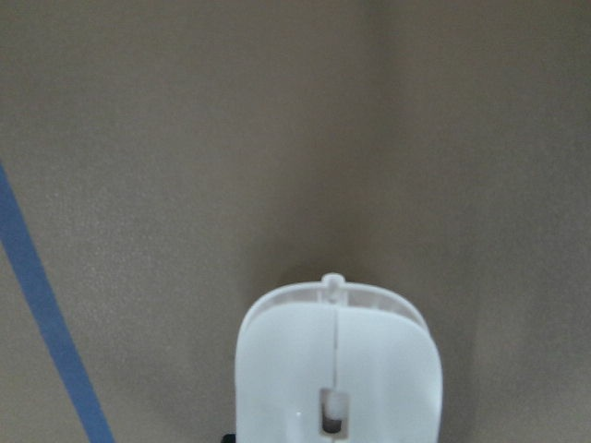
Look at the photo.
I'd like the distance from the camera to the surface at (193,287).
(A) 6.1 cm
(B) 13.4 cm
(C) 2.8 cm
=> (B)
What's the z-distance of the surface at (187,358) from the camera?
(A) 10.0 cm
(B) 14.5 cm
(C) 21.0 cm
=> (B)
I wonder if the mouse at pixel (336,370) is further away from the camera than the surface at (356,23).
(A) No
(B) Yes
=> (B)
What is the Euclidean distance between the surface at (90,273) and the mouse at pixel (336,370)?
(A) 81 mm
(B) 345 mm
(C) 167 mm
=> (A)
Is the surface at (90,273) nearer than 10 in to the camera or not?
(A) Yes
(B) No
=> (A)
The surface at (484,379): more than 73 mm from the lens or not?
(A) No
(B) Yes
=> (B)
